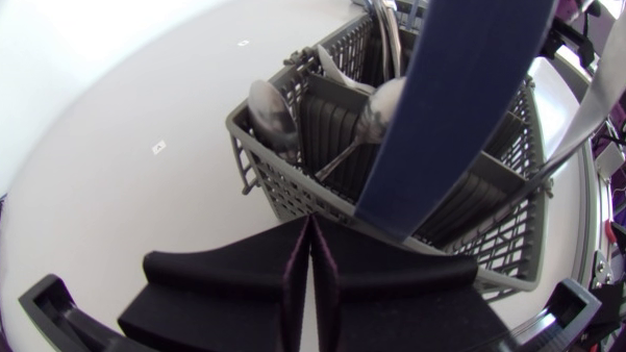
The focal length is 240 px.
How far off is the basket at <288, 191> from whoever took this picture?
Its depth is about 13.4 cm.

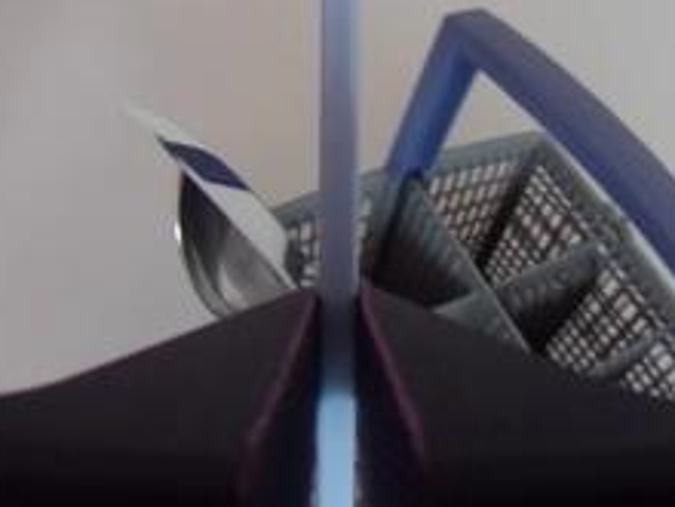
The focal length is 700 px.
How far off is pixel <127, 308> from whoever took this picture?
Its depth is about 36.9 cm.

